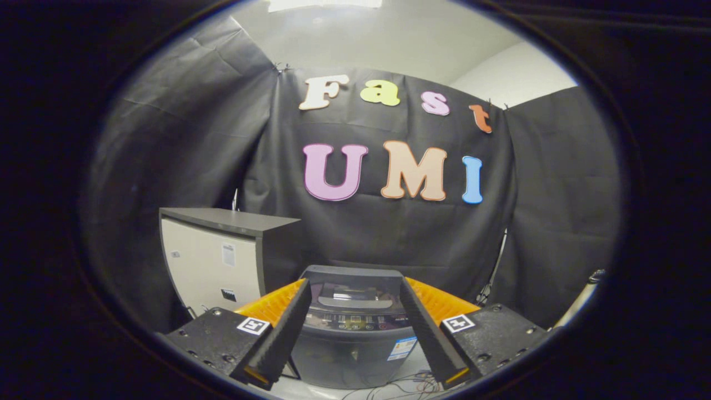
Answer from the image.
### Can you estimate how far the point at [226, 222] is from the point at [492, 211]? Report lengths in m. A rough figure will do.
1.16

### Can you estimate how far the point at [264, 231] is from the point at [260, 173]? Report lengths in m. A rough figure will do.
0.62

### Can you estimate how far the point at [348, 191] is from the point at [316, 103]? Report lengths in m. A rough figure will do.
0.59

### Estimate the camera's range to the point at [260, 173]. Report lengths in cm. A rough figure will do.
77

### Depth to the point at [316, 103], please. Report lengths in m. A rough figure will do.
0.80

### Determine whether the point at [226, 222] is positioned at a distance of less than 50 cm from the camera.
Yes

